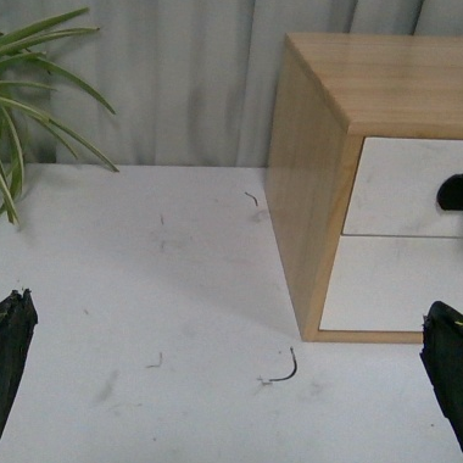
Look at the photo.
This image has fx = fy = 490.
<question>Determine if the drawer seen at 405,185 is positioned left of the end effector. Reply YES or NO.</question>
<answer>NO</answer>
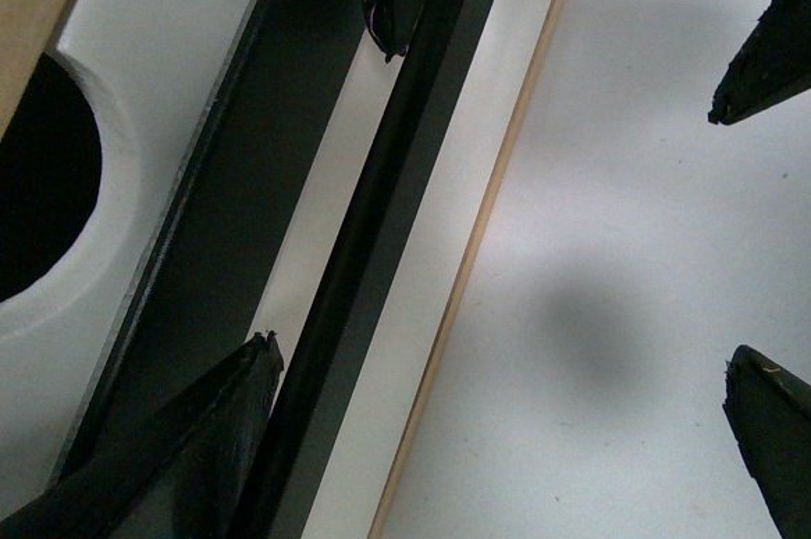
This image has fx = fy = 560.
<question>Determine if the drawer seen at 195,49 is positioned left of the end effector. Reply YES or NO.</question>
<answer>YES</answer>
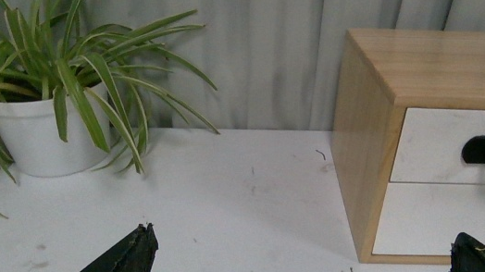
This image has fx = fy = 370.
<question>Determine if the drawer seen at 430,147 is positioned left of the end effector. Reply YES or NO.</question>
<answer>NO</answer>
